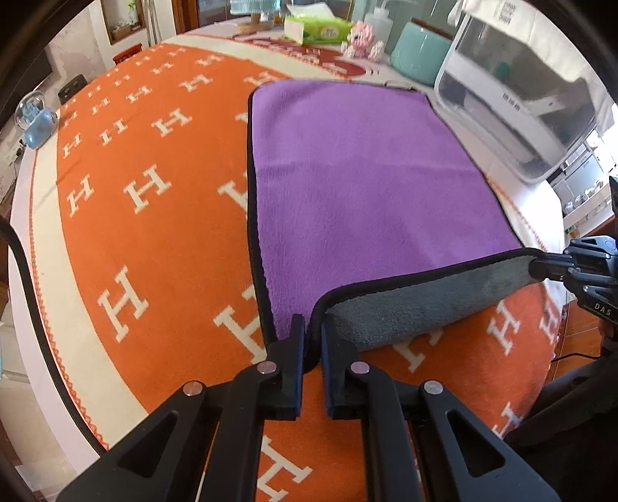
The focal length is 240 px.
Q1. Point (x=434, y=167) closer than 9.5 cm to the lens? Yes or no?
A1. No

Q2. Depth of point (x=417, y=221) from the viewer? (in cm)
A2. Approximately 19.5 cm

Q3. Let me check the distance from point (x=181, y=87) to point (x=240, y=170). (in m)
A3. Approximately 0.241 m

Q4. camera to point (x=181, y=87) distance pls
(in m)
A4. Approximately 0.261 m

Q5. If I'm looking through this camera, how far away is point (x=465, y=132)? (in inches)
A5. Approximately 11.3 in

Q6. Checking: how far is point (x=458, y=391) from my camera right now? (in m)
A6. Approximately 0.149 m

